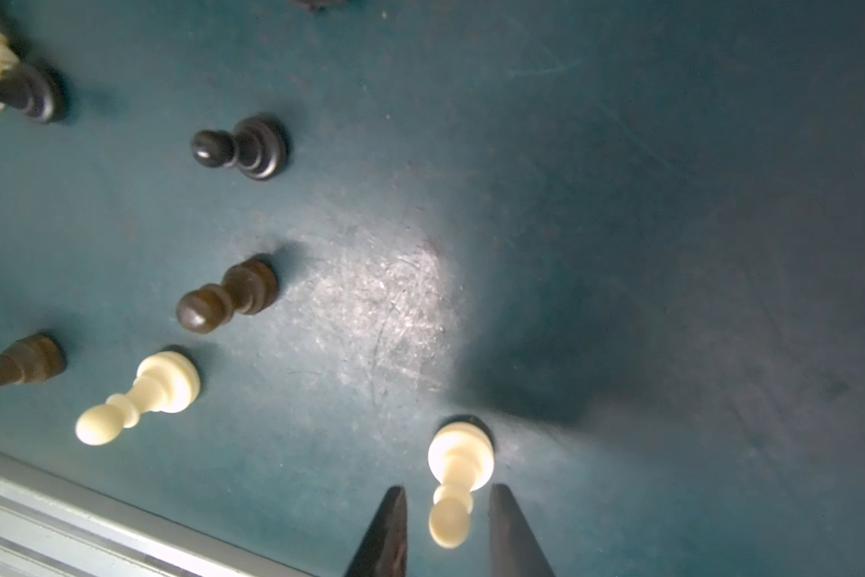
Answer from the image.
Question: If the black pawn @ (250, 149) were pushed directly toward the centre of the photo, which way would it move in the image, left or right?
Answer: right

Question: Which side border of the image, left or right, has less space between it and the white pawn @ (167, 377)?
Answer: left

